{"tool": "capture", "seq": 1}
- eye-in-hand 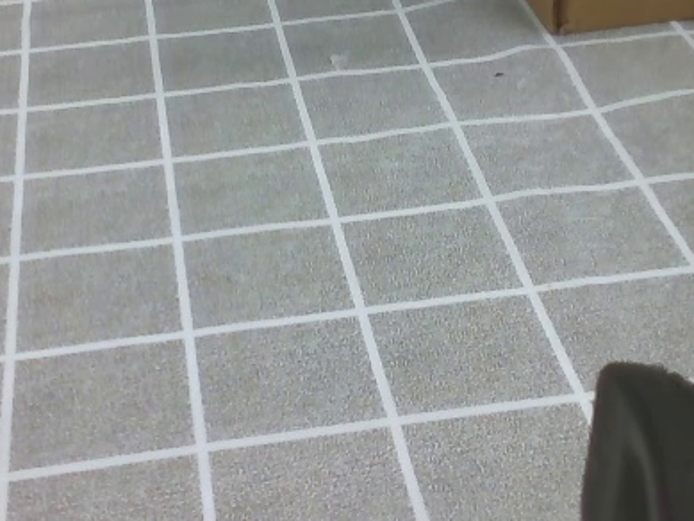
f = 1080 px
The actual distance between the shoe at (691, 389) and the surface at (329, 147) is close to 26.0 centimetres.
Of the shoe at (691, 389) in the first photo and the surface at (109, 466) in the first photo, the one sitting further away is the surface at (109, 466) in the first photo.
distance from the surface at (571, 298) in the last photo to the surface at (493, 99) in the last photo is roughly 9.7 centimetres
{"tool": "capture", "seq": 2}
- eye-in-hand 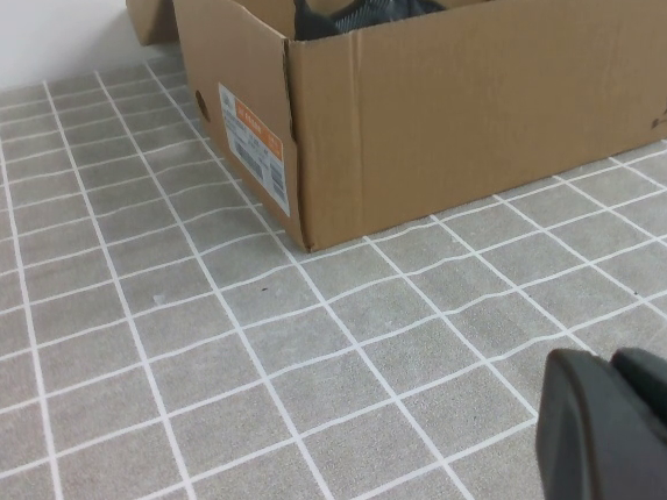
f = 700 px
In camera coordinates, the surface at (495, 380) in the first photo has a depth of 28.7 centimetres.
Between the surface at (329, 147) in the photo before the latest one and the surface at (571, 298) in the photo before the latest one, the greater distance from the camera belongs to the surface at (329, 147) in the photo before the latest one.
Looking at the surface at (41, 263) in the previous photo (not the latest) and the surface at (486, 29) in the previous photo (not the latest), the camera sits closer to the surface at (41, 263) in the previous photo (not the latest).
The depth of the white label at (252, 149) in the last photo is 44.6 centimetres.
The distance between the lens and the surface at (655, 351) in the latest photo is 33.5 centimetres.
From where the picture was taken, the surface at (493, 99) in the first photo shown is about 37.9 centimetres away.
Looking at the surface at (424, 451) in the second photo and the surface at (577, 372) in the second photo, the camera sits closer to the surface at (577, 372) in the second photo.
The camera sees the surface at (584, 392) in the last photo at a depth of 9.3 centimetres.
